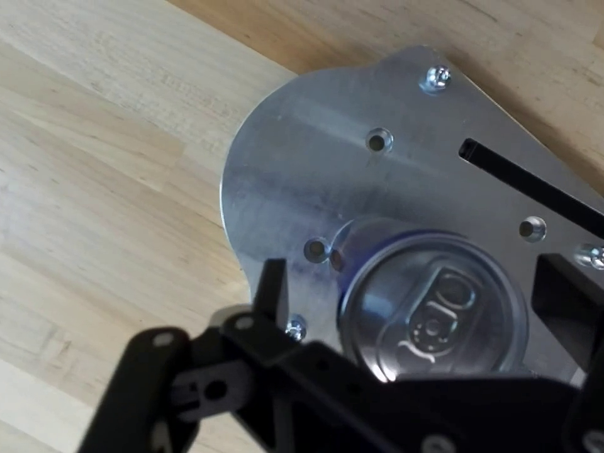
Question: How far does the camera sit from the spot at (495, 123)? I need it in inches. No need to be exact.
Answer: It's 10 inches away.

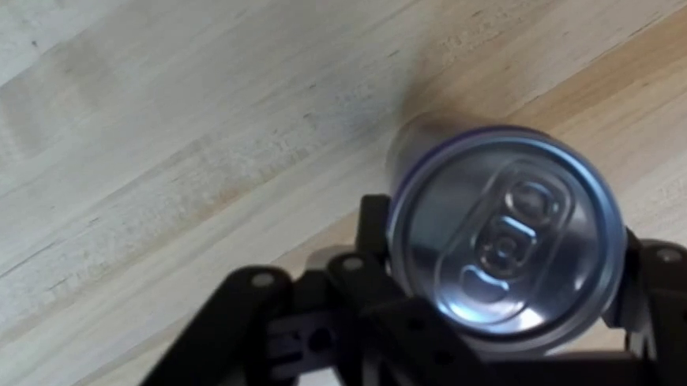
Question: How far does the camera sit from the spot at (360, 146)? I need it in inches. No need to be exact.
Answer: It's 10 inches away.

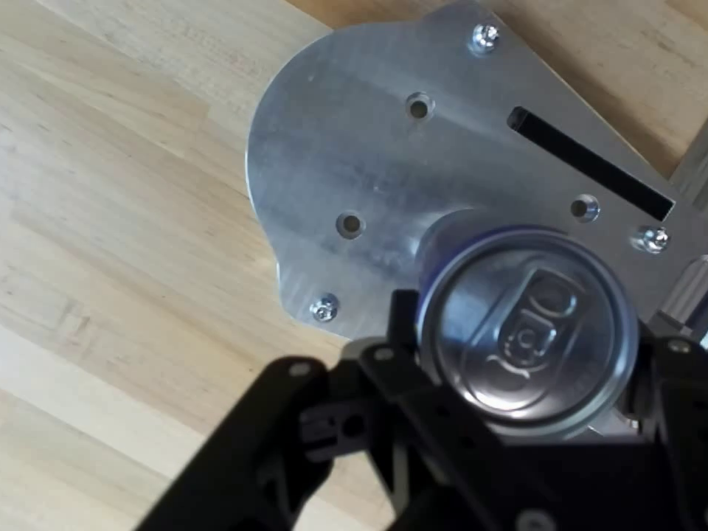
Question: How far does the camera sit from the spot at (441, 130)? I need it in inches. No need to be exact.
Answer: It's 11 inches away.

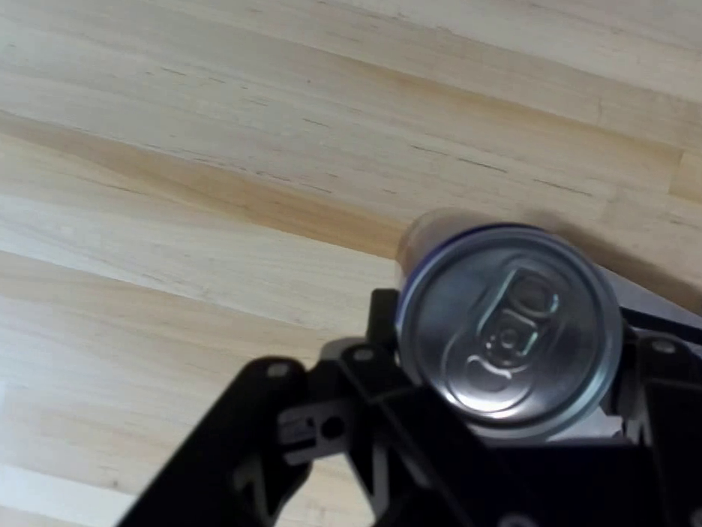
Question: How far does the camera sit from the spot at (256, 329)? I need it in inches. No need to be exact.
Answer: It's 17 inches away.

